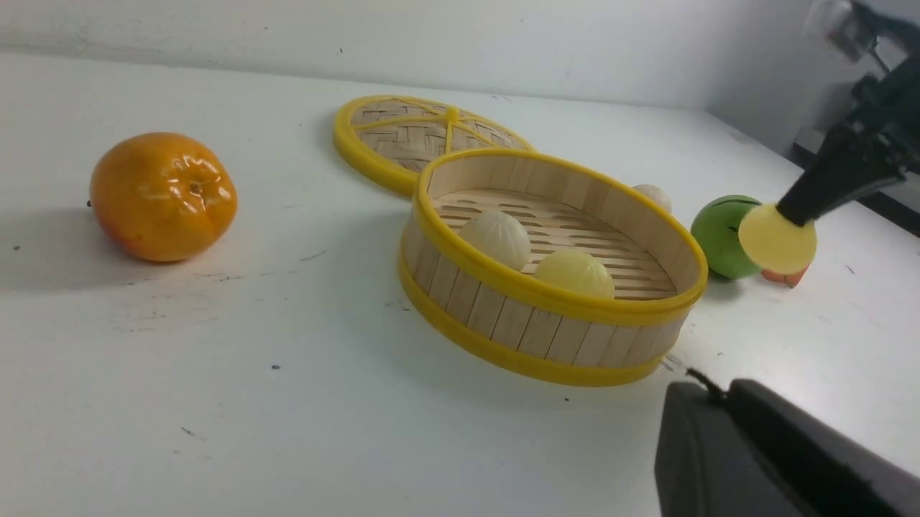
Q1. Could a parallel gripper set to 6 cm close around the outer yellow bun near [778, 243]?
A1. Yep

